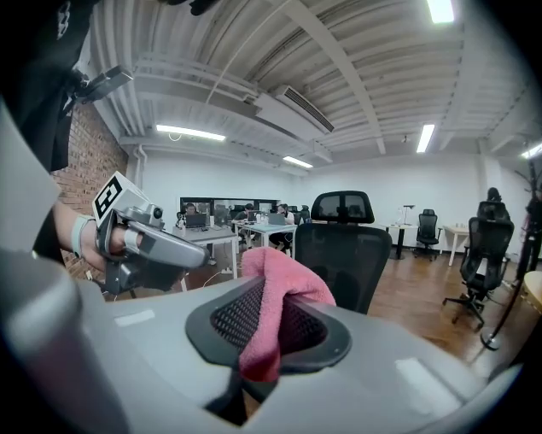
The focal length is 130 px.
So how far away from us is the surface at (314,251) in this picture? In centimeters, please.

64.6 cm

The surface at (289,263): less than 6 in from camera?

yes

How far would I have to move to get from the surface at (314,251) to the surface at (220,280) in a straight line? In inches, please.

65.0 in

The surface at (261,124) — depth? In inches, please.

77.3 in

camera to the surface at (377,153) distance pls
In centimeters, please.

270.6 cm

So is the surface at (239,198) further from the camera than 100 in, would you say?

yes

